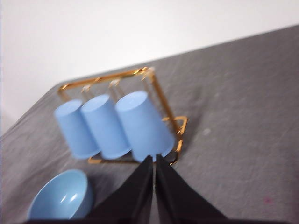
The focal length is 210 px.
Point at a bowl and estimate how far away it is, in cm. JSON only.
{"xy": [61, 196], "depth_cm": 42.1}
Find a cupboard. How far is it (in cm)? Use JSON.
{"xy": [103, 78], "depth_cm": 39.1}
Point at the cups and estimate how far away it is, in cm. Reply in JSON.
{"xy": [142, 123], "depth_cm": 33.6}
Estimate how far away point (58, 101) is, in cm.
87.5
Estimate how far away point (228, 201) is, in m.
0.306
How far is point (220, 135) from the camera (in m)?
0.401
